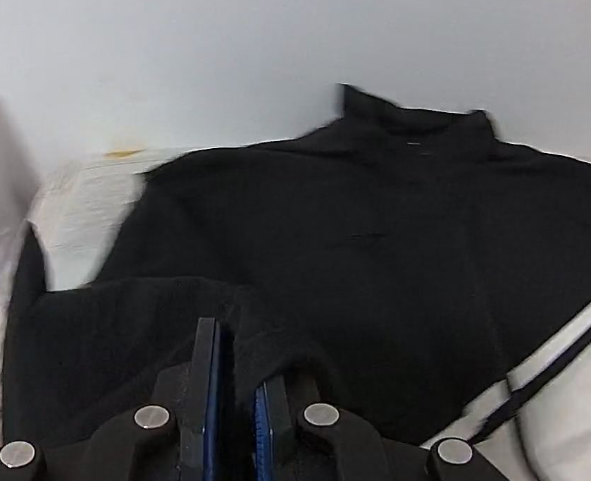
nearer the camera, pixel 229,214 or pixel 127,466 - Pixel 127,466.
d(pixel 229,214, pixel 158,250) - 2.8 inches.
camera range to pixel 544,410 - 10.3 inches.
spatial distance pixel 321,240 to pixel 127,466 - 12.3 inches.
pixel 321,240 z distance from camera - 14.5 inches.
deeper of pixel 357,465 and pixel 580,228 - Pixel 580,228.
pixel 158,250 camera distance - 13.4 inches.
